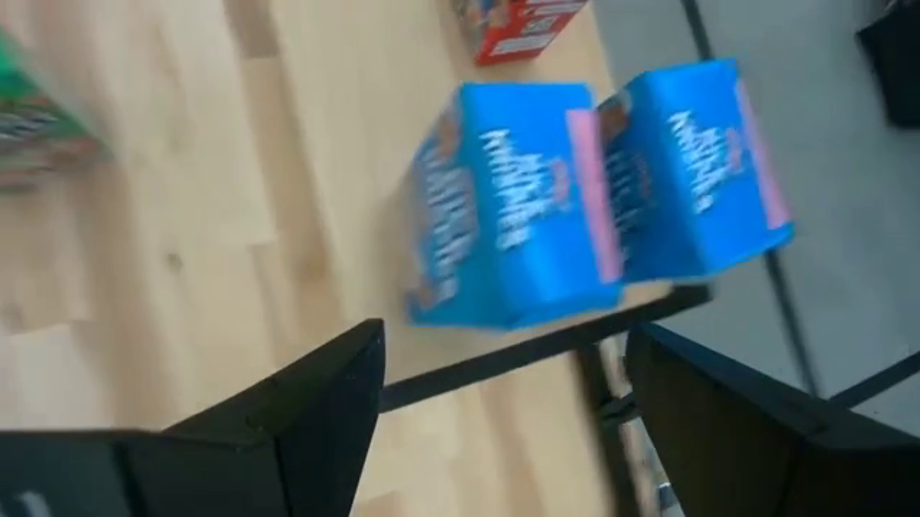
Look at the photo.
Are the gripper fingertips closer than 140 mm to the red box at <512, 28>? no
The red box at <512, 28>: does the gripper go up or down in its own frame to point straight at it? up
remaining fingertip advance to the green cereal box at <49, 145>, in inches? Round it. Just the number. 8
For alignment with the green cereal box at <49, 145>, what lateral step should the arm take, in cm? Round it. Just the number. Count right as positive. -27
